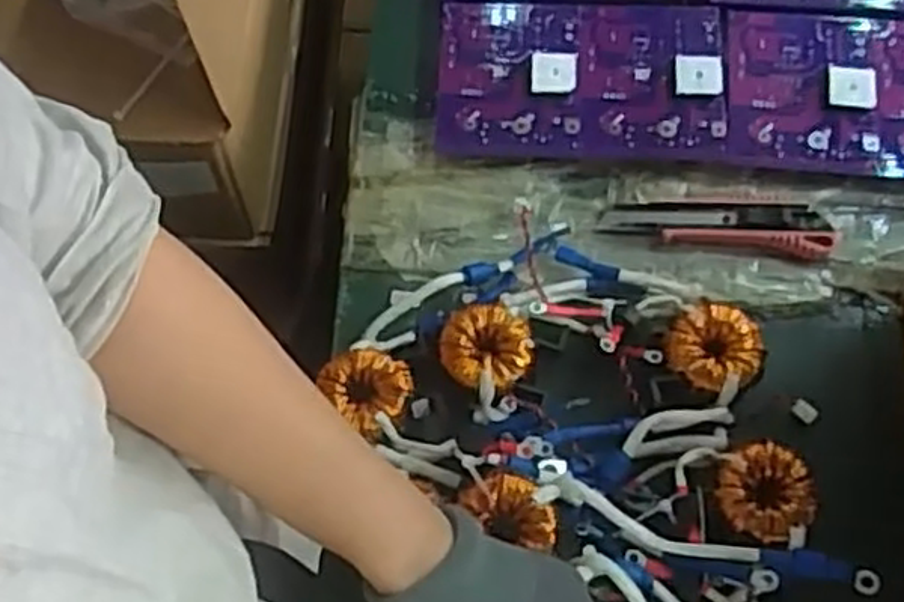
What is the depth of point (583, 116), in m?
0.697
